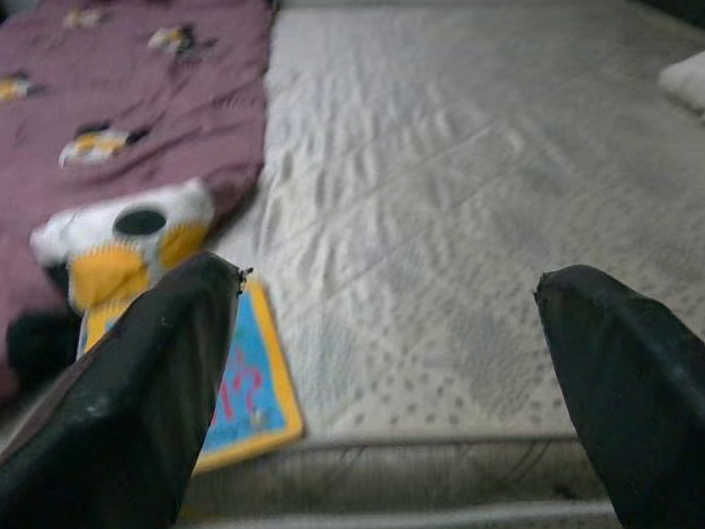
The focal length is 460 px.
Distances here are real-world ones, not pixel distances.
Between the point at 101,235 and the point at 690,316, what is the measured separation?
58.8cm

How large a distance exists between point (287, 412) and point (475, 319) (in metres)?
0.20

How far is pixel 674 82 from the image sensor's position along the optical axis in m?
0.80

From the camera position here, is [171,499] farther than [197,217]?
No

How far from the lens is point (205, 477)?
34.3 cm

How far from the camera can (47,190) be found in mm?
577

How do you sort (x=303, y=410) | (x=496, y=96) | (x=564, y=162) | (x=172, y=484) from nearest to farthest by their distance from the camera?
1. (x=172, y=484)
2. (x=303, y=410)
3. (x=564, y=162)
4. (x=496, y=96)

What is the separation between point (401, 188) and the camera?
0.61 metres

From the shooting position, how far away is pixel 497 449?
0.35 m

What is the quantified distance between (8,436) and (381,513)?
30.1 cm

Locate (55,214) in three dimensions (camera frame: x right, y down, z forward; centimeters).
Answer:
(-34.9, -5.9, 53.2)

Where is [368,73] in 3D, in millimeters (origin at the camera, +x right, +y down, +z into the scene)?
(35, -396, 931)

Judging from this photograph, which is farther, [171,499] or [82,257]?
[82,257]

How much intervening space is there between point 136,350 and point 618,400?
2.92 inches

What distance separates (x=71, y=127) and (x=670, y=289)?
86.7 cm

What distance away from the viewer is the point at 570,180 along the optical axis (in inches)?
24.57

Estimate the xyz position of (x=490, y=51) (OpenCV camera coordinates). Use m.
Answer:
(0.322, -0.496, 1.040)

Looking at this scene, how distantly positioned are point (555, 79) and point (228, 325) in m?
1.00

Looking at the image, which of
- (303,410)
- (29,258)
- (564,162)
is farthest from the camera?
(564,162)

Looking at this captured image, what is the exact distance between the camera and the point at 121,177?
2.003 ft

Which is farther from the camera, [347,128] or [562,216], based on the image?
[347,128]

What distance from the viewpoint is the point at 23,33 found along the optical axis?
1.07 m

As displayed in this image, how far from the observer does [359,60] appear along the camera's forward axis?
3.250 feet
